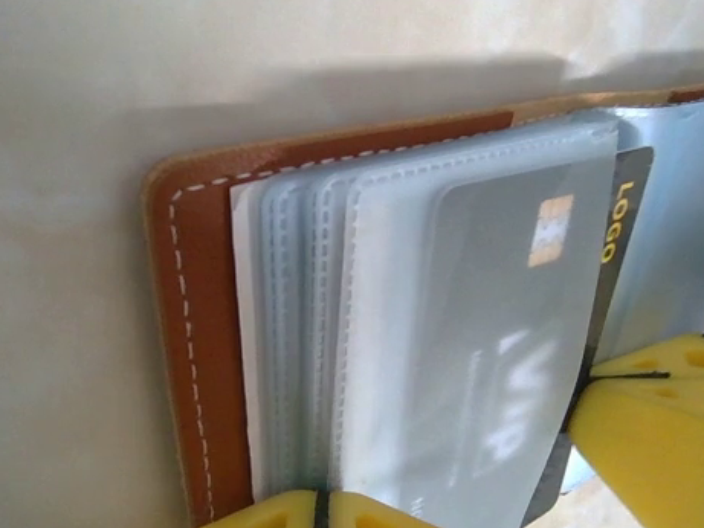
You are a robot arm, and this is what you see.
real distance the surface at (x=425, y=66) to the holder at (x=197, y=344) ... 50 millimeters
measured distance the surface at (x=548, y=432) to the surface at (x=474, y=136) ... 68 millimeters
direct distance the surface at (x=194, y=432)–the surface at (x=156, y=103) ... 40 millimeters
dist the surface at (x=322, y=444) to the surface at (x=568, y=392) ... 62 millimeters
